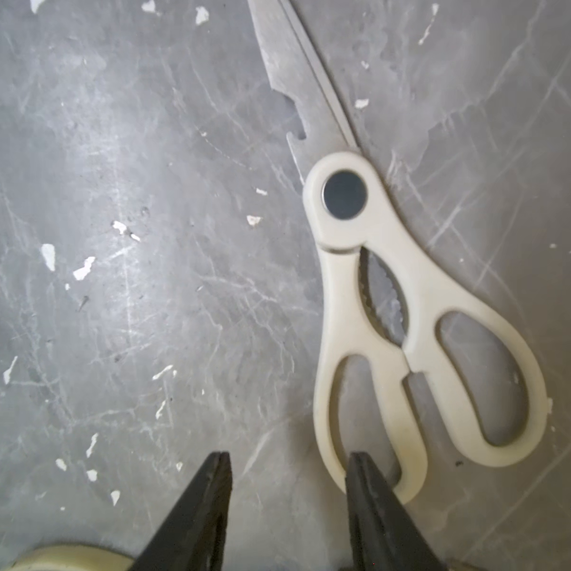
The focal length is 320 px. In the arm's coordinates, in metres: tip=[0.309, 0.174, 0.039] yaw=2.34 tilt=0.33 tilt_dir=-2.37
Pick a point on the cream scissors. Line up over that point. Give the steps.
Cream scissors: at (354, 221)
Going straight down, the gripper lands at: (284, 404)
Error right in the image ≈ 0.025 m
Error up in the image ≈ 0.070 m
Image right, in the arm's axes = (cos(yaw), sin(yaw)) = (cos(2.34), sin(2.34)) = (-0.696, 0.718)
Image up, in the arm's axes = (-sin(yaw), cos(yaw)) = (-0.718, -0.696)
Move = error right × image right + error up × image up = 0.025 × (-0.696, 0.718) + 0.070 × (-0.718, -0.696) = (-0.068, -0.031) m
Target = tip + move = (0.309, 0.174) + (-0.068, -0.031) = (0.241, 0.143) m
Length of the move = √((-0.068)² + (-0.031)²) = 0.075 m
Lined up already (within 0.02 m)? 0.075 ≥ 0.02, so no
